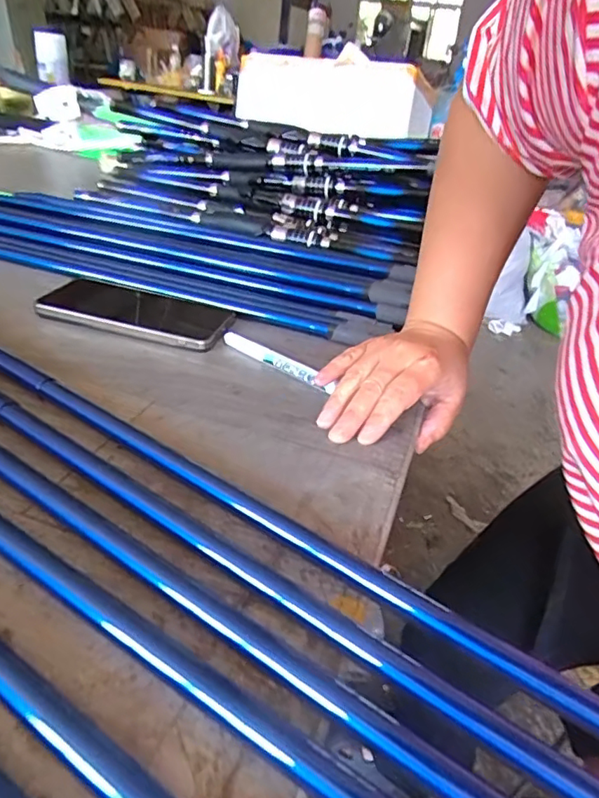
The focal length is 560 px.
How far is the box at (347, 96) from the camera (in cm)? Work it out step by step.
Endpoints: (237, 88), (433, 102)
Physical size: about 36.8 cm
Size in the image = sqrt((433 - 237)^2 + (102 - 88)^2) = 196 px
Depth = focal length * physical size / size in the image = 560 * 36.8 / 196 = 105.1 cm
